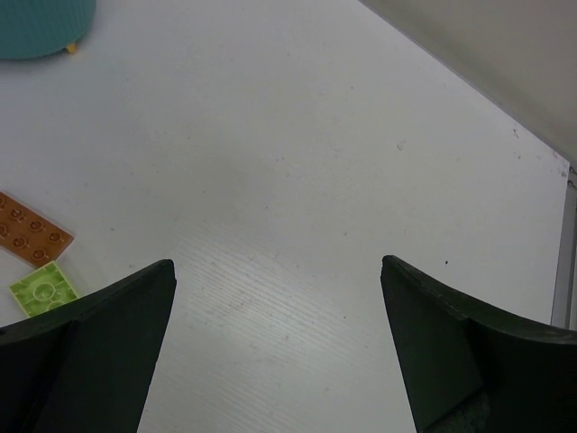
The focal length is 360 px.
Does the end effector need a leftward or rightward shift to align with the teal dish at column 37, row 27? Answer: left
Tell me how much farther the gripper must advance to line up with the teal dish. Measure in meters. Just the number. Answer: 0.208
